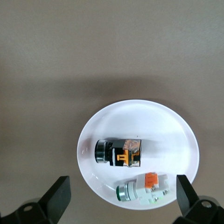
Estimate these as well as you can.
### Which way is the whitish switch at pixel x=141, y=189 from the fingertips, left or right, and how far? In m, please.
0.021 m to the right

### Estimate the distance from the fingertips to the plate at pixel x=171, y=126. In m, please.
Approx. 0.129 m

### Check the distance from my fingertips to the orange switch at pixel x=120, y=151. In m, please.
Approx. 0.089 m

